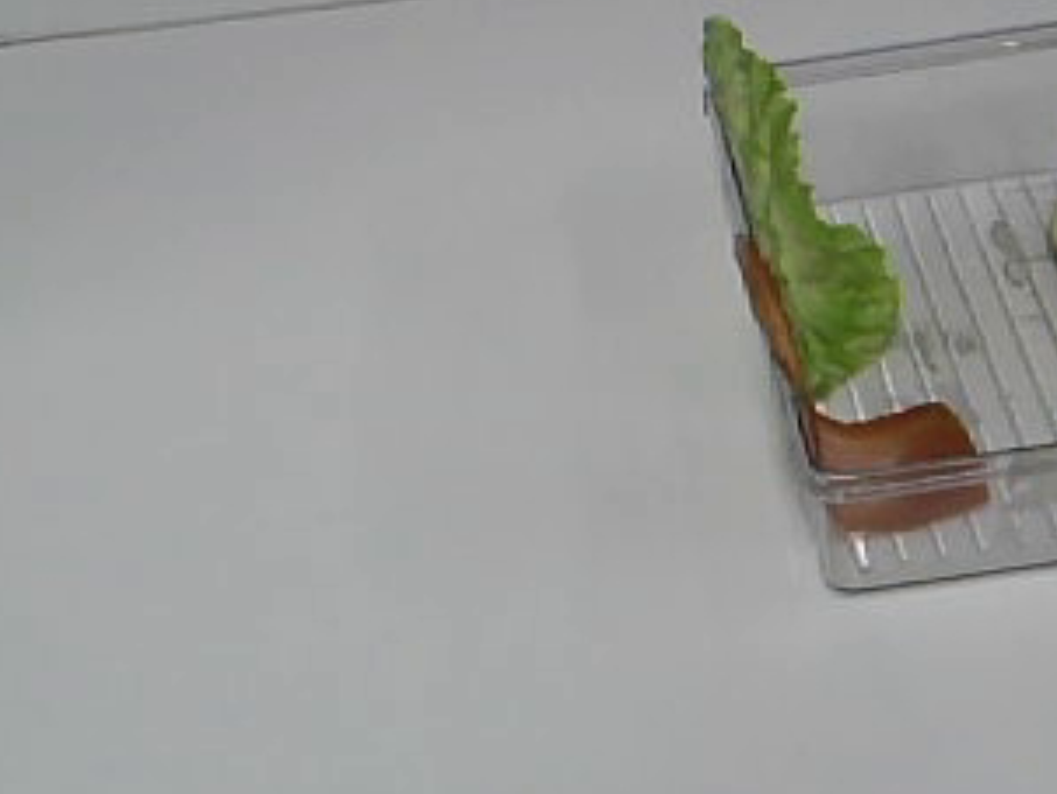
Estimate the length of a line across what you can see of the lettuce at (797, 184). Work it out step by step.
Physical span ≈ 9.8 cm
Endpoints: (746, 47), (864, 365)
Apparent span = √((864 − 746)² + (365 − 47)²) = 339 px
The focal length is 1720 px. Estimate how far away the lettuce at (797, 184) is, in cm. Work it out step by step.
Depth = focal length × physical span ÷ apparent span = 1720 × 9.8 ÷ 339 = 49.7 cm
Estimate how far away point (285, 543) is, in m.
0.499
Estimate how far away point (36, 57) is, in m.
0.681
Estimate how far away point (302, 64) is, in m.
0.663
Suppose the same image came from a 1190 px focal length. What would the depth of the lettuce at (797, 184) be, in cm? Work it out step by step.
Depth = focal length × physical span ÷ apparent span = 1190 × 9.8 ÷ 339 = 34.4 cm
